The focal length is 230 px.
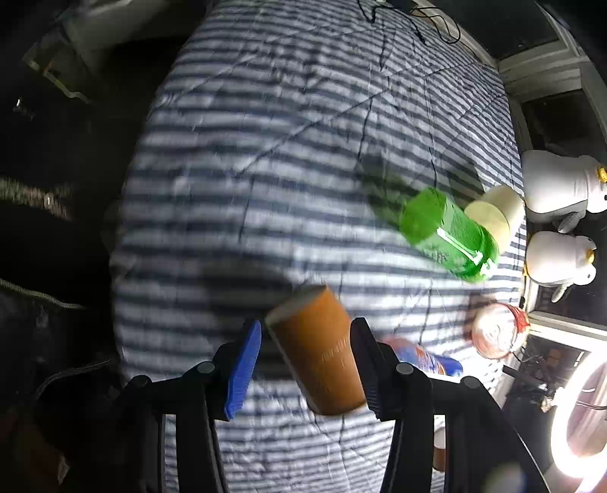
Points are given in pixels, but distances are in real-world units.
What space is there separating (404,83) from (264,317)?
0.326 metres

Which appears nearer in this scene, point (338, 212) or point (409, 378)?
point (409, 378)

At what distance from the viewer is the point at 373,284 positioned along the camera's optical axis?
0.220 m

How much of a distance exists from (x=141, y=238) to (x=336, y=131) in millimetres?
198

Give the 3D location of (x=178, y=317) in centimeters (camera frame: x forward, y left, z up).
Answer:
(16.9, 10.4, -4.5)

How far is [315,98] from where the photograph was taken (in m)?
0.187

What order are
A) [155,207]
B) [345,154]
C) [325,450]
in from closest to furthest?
[155,207] < [345,154] < [325,450]

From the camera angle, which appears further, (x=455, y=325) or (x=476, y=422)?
(x=455, y=325)

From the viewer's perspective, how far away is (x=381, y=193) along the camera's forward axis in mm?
215

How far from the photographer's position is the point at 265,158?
178 mm

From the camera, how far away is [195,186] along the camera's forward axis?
0.541 ft

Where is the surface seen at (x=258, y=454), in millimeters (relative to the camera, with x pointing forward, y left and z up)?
(197, 53, -217)

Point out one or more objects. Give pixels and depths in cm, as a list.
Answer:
- orange paper cup (319, 353): 13.9 cm

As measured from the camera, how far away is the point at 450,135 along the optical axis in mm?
248

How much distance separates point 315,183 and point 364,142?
2.89 inches

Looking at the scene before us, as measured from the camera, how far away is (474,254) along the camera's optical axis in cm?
19.1

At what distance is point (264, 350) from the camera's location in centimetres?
19.1

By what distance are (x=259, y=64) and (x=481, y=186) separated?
1.138 ft
